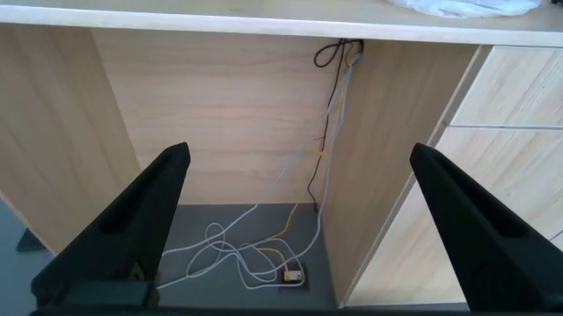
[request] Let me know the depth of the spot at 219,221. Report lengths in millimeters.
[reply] 1259 millimetres
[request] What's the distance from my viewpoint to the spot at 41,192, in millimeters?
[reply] 631 millimetres
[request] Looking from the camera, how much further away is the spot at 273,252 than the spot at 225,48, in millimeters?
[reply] 306 millimetres
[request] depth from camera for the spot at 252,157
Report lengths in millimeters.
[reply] 1145 millimetres
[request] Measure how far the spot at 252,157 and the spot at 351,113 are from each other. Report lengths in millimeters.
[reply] 427 millimetres
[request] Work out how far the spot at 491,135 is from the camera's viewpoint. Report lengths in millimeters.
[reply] 495 millimetres
